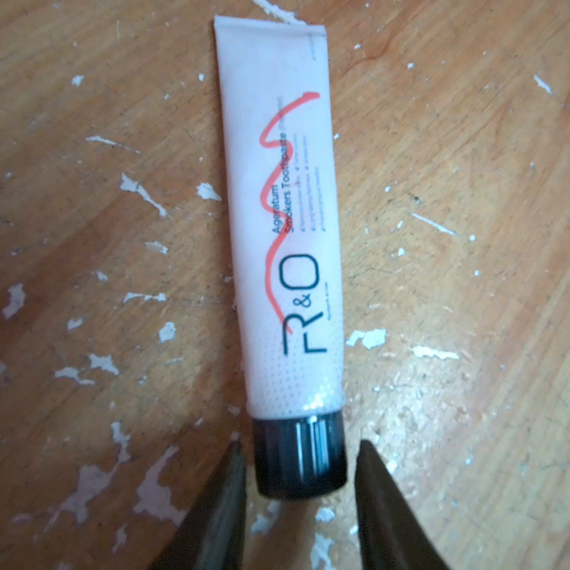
Determine the left-right offset of the white toothpaste tube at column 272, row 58 from the fingertips. Use a full sentence. Lining my fingers up with the white toothpaste tube takes a sideways move of 9 millimetres left.
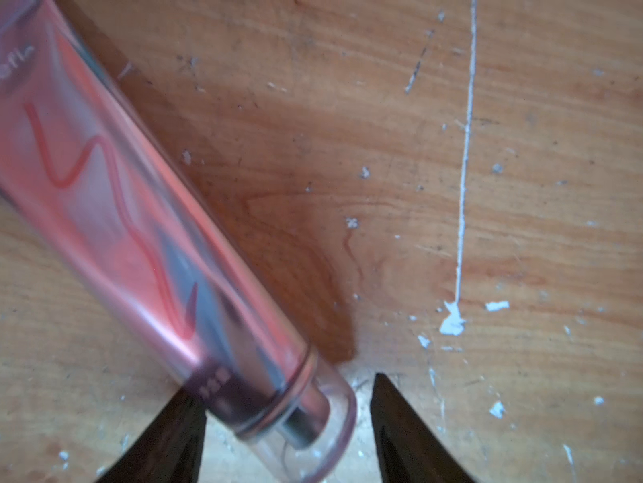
Determine the left-right offset of the silvery-pink toothpaste tube from the fingertips. Use a full sentence. Lining my fingers up with the silvery-pink toothpaste tube takes a sideways move of 10 millimetres left.
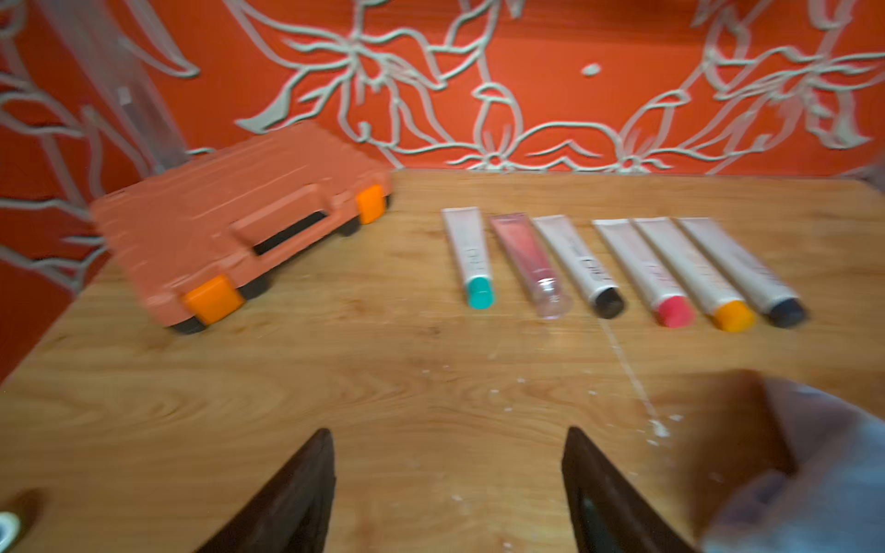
Determine the left-right offset of the tube at column 511, row 227 from the fingertips. Use a full sentence. Lining my fingers up with the tube at column 511, row 227 takes a sideways move of 89 millimetres right.
